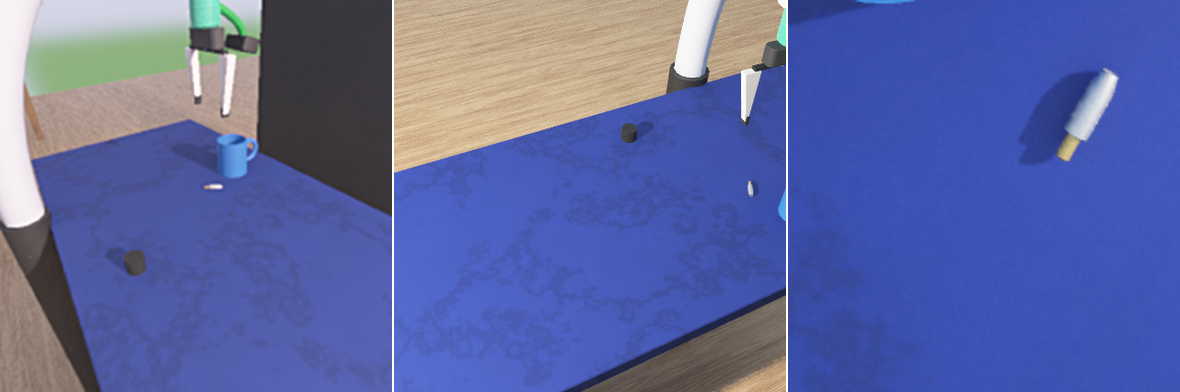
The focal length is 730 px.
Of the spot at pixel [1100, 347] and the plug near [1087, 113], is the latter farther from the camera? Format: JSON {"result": false}
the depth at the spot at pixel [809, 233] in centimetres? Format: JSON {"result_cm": 29.9}
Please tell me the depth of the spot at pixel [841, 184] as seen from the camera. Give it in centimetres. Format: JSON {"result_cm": 29.0}
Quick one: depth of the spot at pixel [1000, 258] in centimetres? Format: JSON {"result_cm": 29.0}
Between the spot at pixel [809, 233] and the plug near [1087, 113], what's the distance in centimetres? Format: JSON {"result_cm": 12.0}
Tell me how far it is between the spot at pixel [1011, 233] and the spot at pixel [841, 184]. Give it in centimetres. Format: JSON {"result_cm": 6.7}
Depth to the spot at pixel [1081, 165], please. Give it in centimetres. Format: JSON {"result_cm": 27.2}
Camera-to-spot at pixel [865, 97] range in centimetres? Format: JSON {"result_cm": 27.7}
